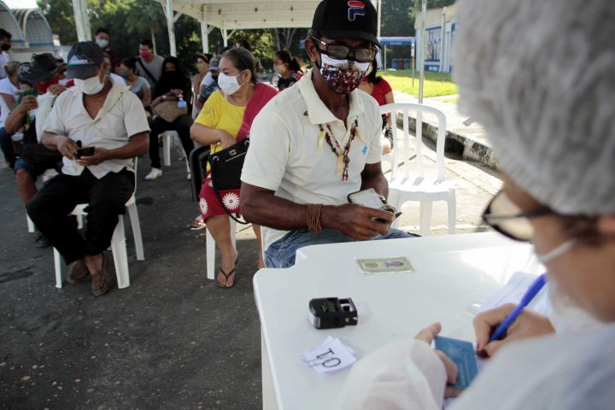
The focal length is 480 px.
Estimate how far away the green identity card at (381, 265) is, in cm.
140.7
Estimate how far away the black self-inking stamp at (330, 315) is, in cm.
111.8
